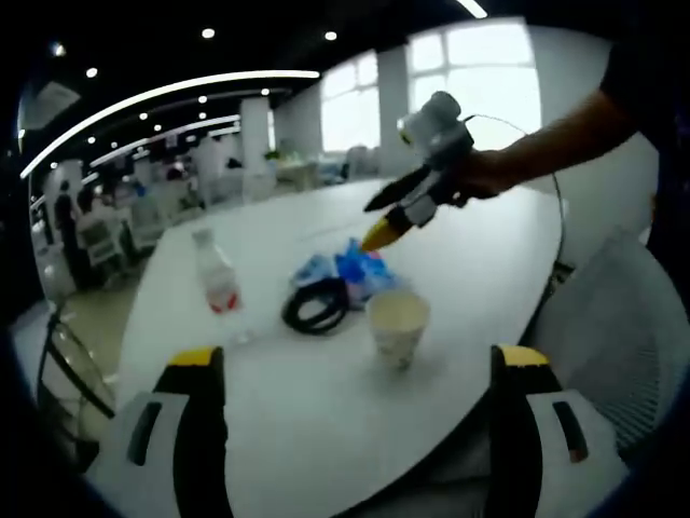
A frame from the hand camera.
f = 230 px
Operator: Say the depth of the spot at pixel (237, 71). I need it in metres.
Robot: It's 2.951m away.
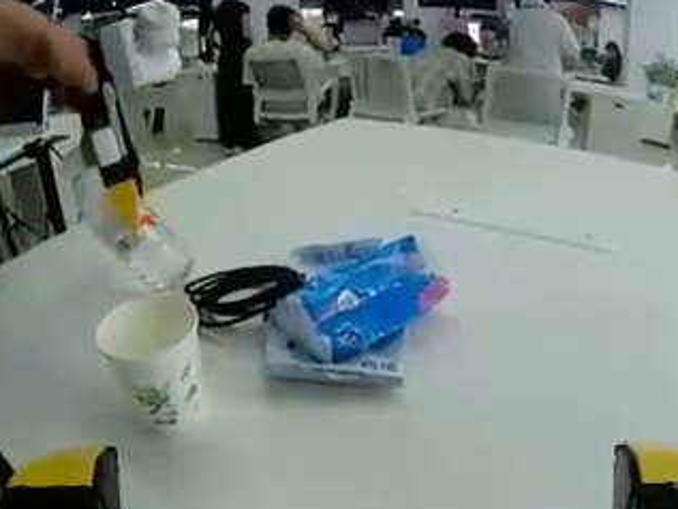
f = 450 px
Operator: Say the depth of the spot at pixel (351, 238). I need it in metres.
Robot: It's 0.568m away.
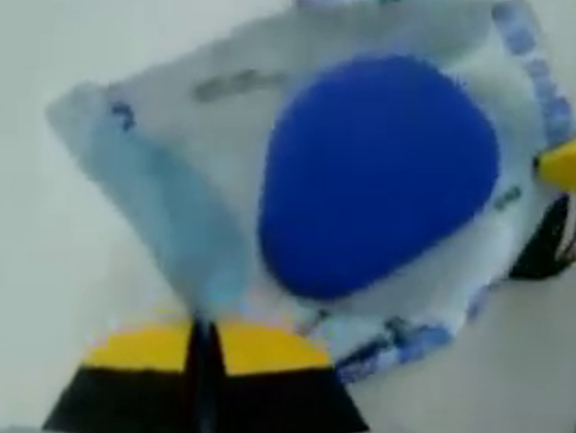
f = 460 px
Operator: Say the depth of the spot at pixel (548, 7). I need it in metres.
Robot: It's 0.361m away.
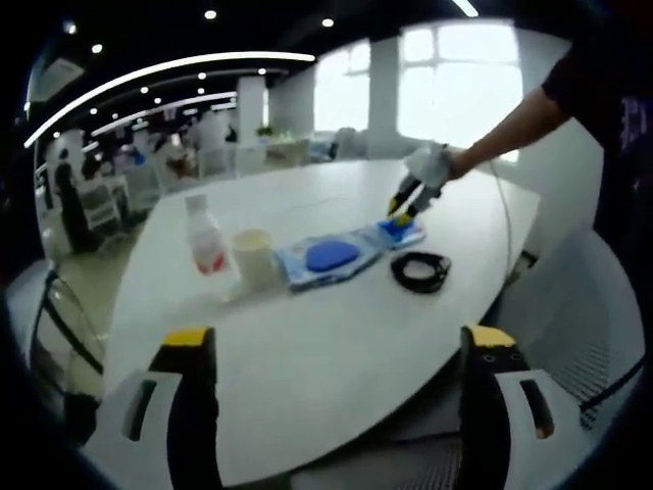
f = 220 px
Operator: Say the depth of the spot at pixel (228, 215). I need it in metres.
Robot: It's 0.604m away.
